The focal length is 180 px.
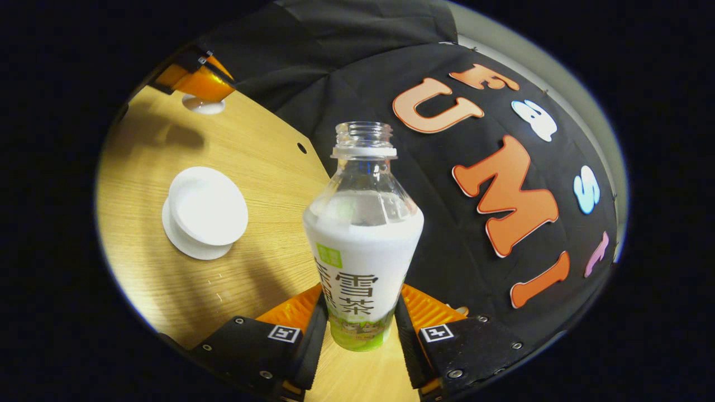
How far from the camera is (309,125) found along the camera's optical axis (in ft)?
2.128

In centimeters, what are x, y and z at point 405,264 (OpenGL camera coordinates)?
(2.3, -3.2, -8.0)

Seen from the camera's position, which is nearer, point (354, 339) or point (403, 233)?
point (403, 233)

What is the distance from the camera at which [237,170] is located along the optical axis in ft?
0.831

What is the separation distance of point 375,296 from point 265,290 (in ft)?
0.567

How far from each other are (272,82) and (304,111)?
21.8 cm

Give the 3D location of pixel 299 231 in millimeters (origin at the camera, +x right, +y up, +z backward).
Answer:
(-110, -55, -313)

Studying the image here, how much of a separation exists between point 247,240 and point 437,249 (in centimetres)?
47.1

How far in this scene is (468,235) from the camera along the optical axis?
43.4 cm

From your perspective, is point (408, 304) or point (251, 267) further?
point (251, 267)

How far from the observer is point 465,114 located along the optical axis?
1.528 feet

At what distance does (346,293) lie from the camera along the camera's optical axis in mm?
80

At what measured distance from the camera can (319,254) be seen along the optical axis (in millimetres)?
75

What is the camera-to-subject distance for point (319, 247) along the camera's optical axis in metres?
0.072

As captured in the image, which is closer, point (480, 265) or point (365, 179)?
point (365, 179)

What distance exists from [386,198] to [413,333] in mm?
80

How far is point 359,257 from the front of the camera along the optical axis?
6.6 centimetres
